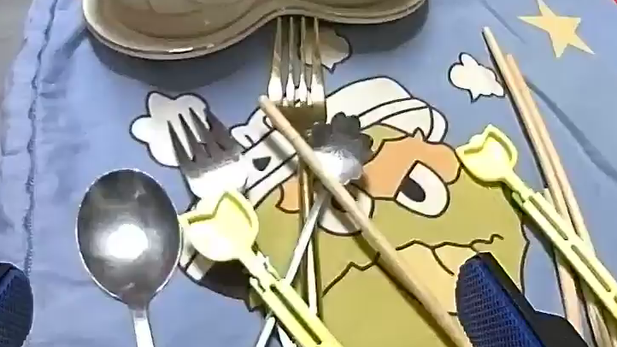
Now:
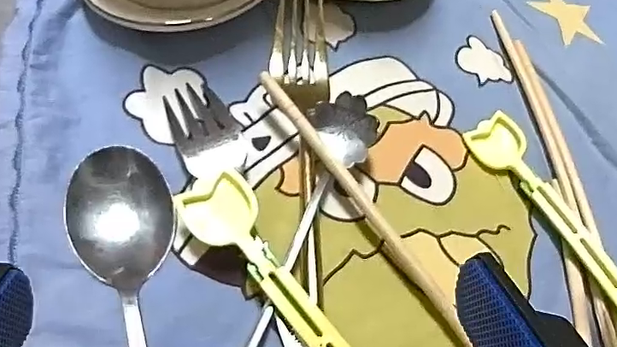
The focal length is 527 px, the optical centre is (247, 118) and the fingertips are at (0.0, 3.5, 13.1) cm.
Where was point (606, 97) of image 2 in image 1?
[597, 107]
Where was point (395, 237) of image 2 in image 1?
[390, 249]
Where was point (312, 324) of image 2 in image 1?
[312, 333]
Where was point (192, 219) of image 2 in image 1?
[197, 236]
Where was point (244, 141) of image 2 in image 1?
[245, 162]
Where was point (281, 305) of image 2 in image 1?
[282, 316]
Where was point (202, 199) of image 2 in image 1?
[206, 217]
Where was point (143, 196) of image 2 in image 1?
[151, 216]
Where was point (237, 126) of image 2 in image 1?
[239, 148]
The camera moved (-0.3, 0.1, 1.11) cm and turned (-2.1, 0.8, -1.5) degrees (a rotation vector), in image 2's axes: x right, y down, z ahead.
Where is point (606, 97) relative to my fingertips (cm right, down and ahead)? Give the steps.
Same point in image 1: (597, 107)
Lens distortion: too large to triangulate
Depth ~ 23.5 cm
Right of the camera ~ 19.3 cm
Down from the camera ~ -1.1 cm
Offset = (right, down, depth) - fingertips = (19.3, -1.1, 23.5) - (0.0, 3.5, 13.1) = (19.3, -4.6, 10.4) cm
Between the fingers? no
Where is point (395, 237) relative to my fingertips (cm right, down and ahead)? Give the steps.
Same point in image 1: (390, 249)
Lens distortion: small
Corrected for the turn = (390, 249) rotated by (2.1, -0.8, 1.5) degrees = (378, 232)
Shift in x = 378 - 395 = -17 px
Pixels from centre = 378 - 247 = 131 px
Depth = (focal length * move right - pixels from centre * move ahead) / shift = (527 * (-0.3) - 131 * 1.11) / (-17) = (-158.1 - 145.41) / (-17) = -303.51 / (-17) = 17.9 cm
Right of the camera ~ 5.2 cm
Down from the camera ~ 4.2 cm
Offset = (right, down, depth) - fingertips = (5.2, 4.2, 17.9) - (0.0, 3.5, 13.1) = (5.2, 0.7, 4.8) cm
Between the fingers? no
